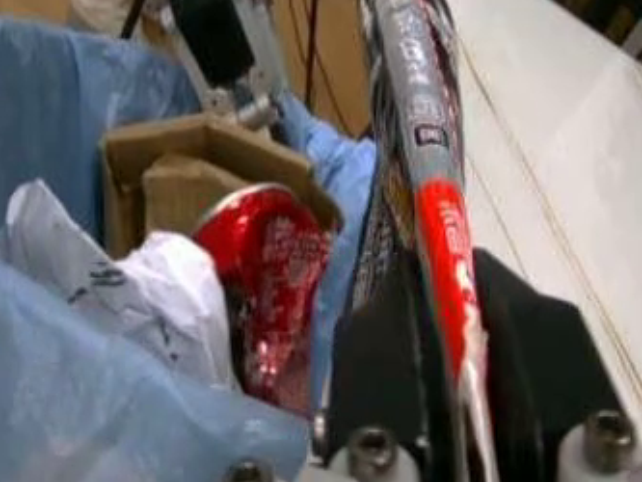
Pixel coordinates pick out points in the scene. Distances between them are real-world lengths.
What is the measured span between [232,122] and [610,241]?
1.409 ft

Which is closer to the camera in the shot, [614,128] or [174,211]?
[174,211]

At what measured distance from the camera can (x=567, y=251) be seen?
54.2 centimetres

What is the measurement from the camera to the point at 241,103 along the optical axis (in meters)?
0.325

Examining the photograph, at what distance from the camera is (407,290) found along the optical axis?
0.116m

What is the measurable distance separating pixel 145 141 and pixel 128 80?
0.097 ft

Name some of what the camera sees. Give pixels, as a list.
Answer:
- red wrapper [259,288]

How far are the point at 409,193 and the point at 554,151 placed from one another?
55.9 cm

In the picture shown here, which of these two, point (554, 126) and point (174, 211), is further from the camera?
point (554, 126)

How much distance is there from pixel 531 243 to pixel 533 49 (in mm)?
297

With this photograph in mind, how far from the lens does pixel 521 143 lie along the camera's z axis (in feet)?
2.002

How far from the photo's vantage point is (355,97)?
6.506 ft

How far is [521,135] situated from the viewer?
0.617 meters

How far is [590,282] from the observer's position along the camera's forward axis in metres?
0.533

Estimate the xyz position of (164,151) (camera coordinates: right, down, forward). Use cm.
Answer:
(-7.1, -3.1, 29.8)

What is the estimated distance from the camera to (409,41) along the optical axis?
14.3 cm

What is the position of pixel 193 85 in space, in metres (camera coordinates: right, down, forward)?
(-0.062, -0.058, 0.323)
